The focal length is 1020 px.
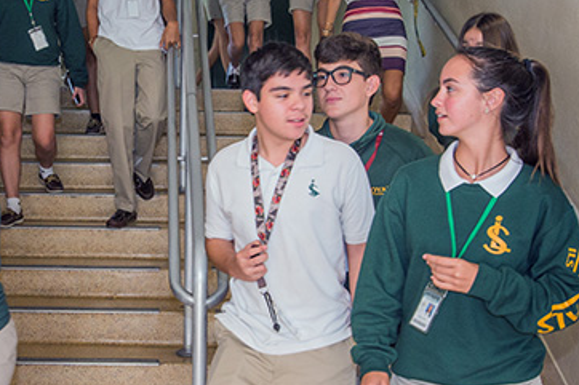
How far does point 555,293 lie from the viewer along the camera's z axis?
241 centimetres

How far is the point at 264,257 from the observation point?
2640 mm

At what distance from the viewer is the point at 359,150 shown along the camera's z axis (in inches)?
128

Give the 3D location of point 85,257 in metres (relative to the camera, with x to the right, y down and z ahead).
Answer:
(-1.01, 0.33, 5.02)

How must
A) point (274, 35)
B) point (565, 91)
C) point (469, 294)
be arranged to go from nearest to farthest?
point (469, 294), point (565, 91), point (274, 35)

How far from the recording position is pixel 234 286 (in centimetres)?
286

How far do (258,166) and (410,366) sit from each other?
2.28 feet

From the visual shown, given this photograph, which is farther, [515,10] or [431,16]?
[431,16]

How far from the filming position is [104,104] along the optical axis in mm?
5182

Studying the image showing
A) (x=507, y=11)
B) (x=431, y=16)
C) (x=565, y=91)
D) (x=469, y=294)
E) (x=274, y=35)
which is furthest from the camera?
(x=274, y=35)

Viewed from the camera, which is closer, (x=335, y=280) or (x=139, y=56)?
(x=335, y=280)

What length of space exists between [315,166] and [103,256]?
2.53 m

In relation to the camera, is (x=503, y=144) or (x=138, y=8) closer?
(x=503, y=144)

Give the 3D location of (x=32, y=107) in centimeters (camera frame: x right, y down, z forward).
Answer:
(-131, -43, 513)

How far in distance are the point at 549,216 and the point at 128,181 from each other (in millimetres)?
2961

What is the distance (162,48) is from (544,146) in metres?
3.07

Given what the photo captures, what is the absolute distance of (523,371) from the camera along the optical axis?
245 cm

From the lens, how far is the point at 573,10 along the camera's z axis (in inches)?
159

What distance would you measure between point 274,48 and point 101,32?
8.82 feet

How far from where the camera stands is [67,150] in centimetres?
578

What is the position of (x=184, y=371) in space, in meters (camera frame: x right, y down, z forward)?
(-0.42, 0.71, 4.05)

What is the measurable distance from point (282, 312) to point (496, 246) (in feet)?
1.95

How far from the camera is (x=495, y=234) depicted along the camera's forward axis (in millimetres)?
2447
